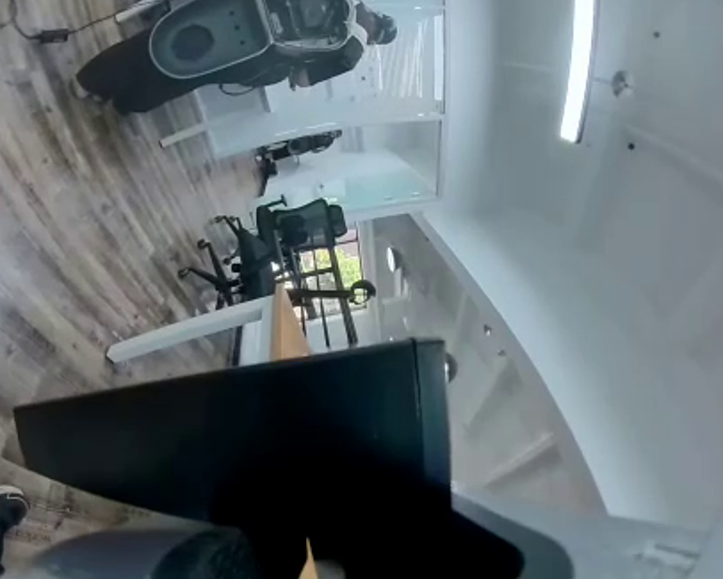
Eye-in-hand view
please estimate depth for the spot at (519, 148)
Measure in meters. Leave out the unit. 2.722
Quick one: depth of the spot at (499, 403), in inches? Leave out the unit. 168.5
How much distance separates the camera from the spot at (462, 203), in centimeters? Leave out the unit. 330.9
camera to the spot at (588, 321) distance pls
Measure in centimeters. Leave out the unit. 185.0
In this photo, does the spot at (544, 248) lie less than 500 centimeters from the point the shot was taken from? yes
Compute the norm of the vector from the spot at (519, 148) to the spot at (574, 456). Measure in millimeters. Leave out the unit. 3021
